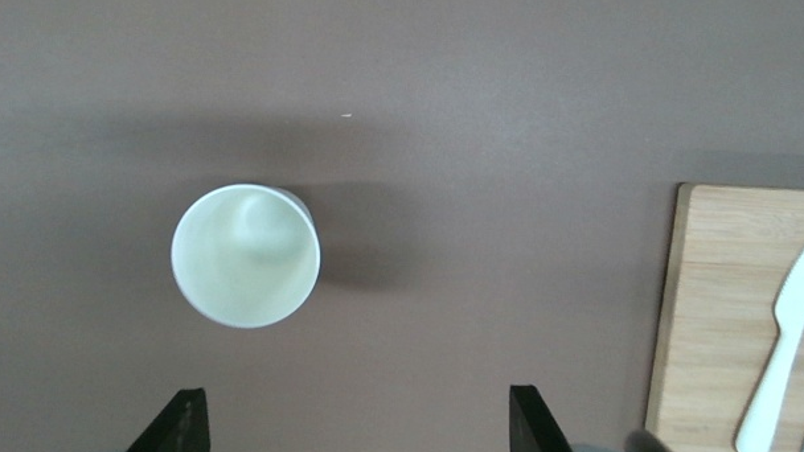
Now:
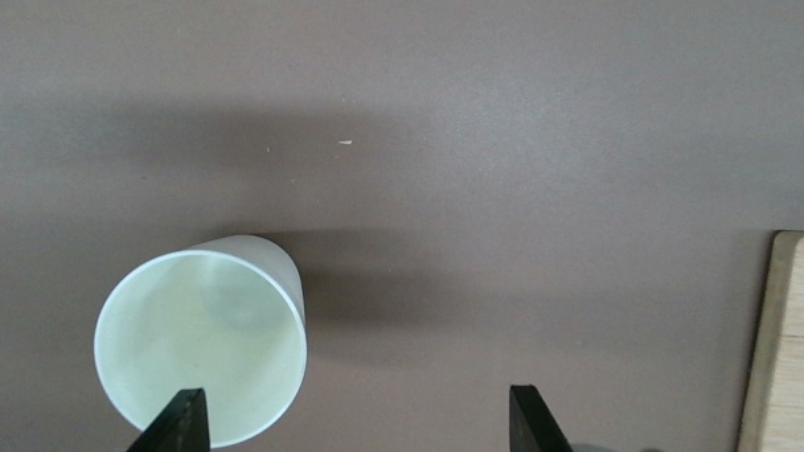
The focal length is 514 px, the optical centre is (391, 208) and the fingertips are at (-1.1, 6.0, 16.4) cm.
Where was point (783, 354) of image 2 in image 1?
[684, 277]
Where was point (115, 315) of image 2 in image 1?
[182, 241]
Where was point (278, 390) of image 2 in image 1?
[296, 297]
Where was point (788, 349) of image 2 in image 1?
[688, 272]
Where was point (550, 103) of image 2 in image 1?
[504, 86]
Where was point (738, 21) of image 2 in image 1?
[647, 17]
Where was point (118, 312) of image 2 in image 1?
[183, 239]
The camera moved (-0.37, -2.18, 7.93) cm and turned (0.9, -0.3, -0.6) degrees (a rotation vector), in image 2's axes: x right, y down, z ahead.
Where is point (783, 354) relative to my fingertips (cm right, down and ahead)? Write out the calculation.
In image 1: (684, 277)
Lens distortion: small
Corrected for the turn = (684, 277) rotated by (-0.9, 0.3, 0.6) degrees = (687, 289)
Shift in x = 687 - 783 = -96 px
Pixels from centre = 687 - 391 = 296 px
Depth = (focal length * move right - pixels from centre * move ahead) / shift = (514 * (-0.37) - 296 * 7.93) / (-96) = (-190.18 - 2347.28) / (-96) = -2537.46 / (-96) = 26.4 cm
Right of the camera ~ 20.4 cm
Down from the camera ~ 7.7 cm
Offset = (right, down, depth) - fingertips = (20.4, 7.7, 26.4) - (-1.1, 6.0, 16.4) = (21.5, 1.7, 10.0) cm
If I closed now, would that point be between the fingertips? no
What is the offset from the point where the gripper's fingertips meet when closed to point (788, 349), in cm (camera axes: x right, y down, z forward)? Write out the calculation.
In image 1: (688, 272)
Lens distortion: small
Corrected for the turn = (688, 272) rotated by (-0.9, 0.3, 0.6) degrees = (692, 284)
Shift in x = 692 - 788 = -96 px
Pixels from centre = 692 - 391 = 301 px
Depth = (focal length * move right - pixels from centre * move ahead) / shift = (514 * (-0.37) - 301 * 7.93) / (-96) = (-190.18 - 2386.93) / (-96) = -2577.11 / (-96) = 26.8 cm
Right of the camera ~ 21.0 cm
Down from the camera ~ 7.5 cm
Offset = (right, down, depth) - fingertips = (21.0, 7.5, 26.8) - (-1.1, 6.0, 16.4) = (22.1, 1.5, 10.4) cm
If I closed now, would that point be between the fingertips? no
